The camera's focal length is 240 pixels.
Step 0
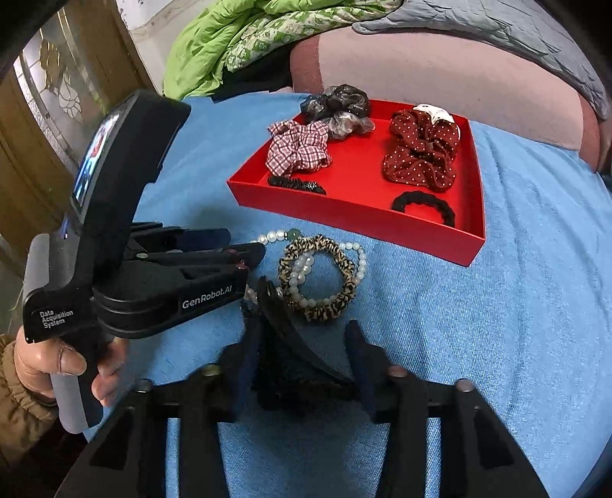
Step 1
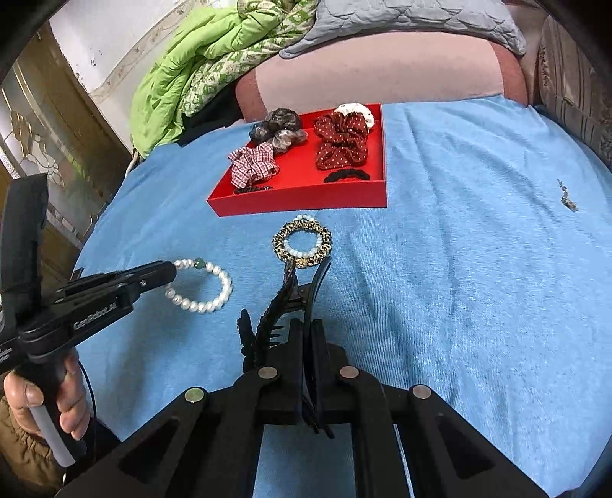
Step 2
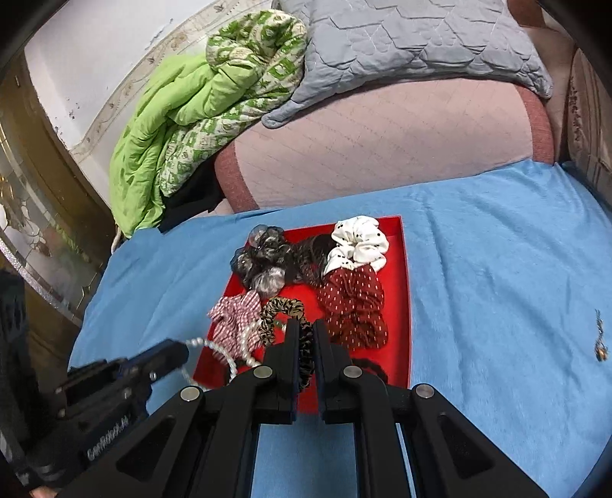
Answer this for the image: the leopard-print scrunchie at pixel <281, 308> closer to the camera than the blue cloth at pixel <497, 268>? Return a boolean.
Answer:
True
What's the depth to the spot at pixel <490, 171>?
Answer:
319 mm.
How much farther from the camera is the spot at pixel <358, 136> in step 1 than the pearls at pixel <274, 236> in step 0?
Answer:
77 mm.
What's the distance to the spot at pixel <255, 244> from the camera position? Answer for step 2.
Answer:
319 mm.
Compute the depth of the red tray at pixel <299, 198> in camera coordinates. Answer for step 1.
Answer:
261 mm.
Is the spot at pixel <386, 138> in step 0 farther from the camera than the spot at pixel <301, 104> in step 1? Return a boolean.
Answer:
False
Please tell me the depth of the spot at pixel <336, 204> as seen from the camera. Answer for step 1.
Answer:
254 mm.
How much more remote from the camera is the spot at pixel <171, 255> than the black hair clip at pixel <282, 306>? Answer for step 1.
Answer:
178 mm.
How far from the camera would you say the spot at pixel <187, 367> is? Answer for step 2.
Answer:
288 mm.
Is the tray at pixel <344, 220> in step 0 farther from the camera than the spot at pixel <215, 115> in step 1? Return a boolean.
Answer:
False
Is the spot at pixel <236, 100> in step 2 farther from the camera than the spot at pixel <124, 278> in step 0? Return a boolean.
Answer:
True
